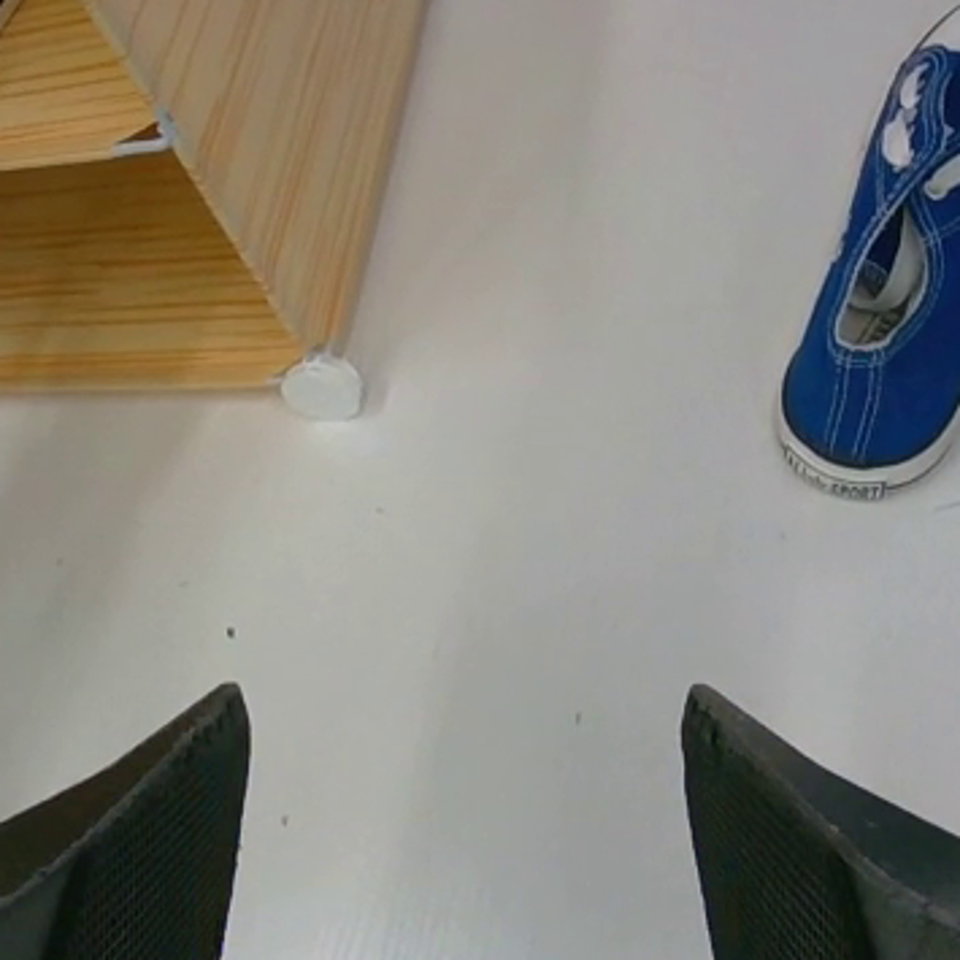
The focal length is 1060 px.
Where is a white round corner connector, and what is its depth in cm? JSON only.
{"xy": [320, 388], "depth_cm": 46.8}
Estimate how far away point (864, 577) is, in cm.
39.8
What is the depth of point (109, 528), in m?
0.491
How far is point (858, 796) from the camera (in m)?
0.103
